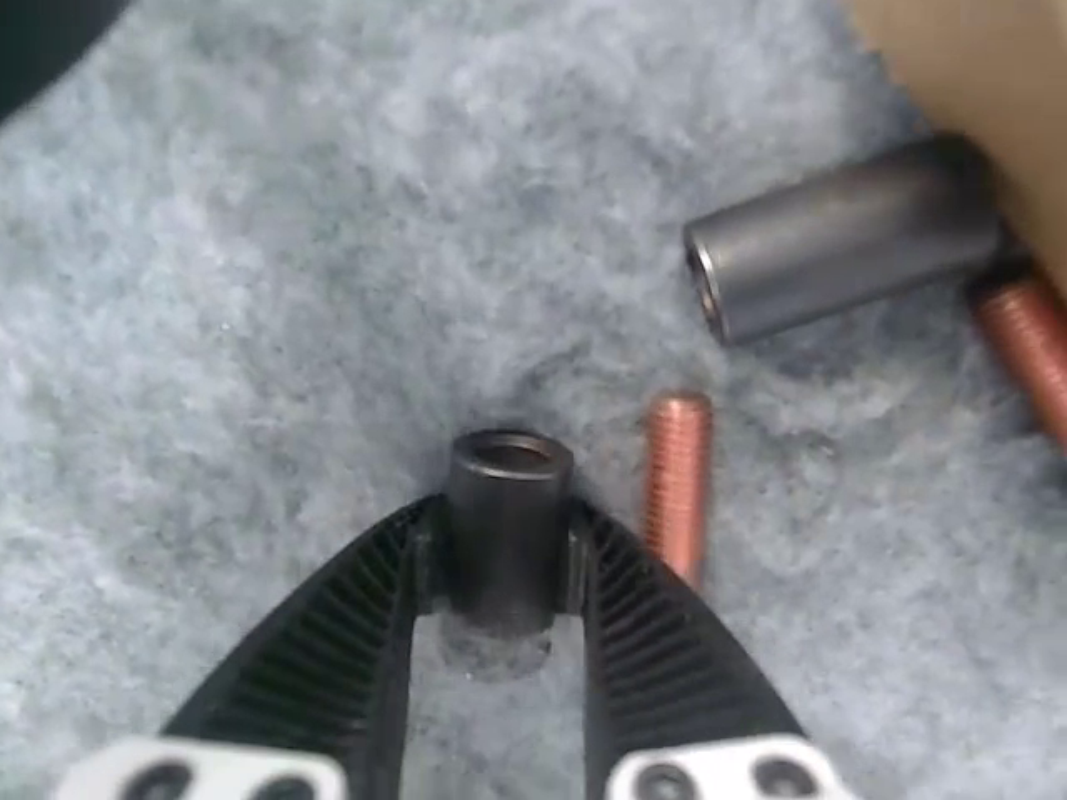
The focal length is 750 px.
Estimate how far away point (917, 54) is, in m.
0.093
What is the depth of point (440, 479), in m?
0.128
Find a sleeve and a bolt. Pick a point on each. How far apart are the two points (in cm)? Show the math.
Sleeve: pixel (509, 490), depth ≈ 10.7 cm
Bolt: pixel (676, 502), depth ≈ 12.0 cm
Gap in the image plane ≈ 2.7 cm
Depth gap = 12.0 - 10.7 = 1.3 cm
Distance = sqrt(gap in the image plane^2 + depth gap^2) = sqrt(2.7^2 + 1.3^2) = 3.0 cm
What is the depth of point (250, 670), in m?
0.086
